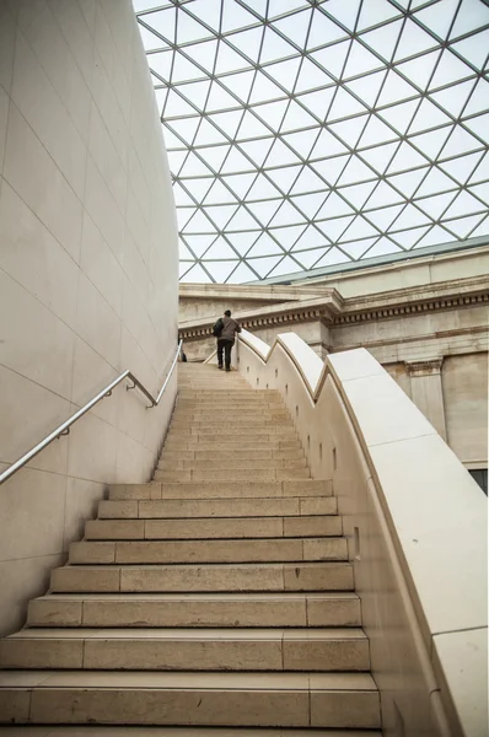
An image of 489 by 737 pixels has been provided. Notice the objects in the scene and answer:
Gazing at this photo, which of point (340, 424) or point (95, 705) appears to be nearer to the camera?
point (95, 705)

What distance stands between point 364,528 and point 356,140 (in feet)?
92.5

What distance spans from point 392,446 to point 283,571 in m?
1.73

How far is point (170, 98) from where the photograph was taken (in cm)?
2978

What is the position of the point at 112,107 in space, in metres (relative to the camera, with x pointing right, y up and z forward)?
(-1.66, 3.29, 7.03)

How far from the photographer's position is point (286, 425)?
1052 centimetres

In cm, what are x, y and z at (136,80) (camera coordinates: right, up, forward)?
(-161, 431, 836)

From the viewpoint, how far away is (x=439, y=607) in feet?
8.06

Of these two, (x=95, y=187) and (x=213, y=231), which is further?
(x=213, y=231)

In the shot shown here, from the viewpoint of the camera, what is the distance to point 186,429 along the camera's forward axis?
10.7 metres

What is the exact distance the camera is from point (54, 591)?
498 centimetres

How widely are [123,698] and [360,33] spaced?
28504 millimetres

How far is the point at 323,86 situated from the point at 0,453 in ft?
93.8

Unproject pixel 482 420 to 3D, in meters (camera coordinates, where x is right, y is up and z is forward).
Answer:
(7.60, -1.67, 17.86)

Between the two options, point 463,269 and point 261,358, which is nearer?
point 261,358

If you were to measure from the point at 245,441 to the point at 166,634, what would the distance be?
5.28 metres

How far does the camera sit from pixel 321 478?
6941 millimetres

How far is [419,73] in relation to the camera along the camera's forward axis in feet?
84.4

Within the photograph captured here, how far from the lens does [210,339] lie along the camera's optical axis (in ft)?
79.1

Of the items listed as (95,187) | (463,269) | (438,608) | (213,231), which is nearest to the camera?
(438,608)

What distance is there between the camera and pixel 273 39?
26984 millimetres

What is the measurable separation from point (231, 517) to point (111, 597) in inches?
62.3

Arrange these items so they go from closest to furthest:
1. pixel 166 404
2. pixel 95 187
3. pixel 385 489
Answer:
1. pixel 385 489
2. pixel 95 187
3. pixel 166 404
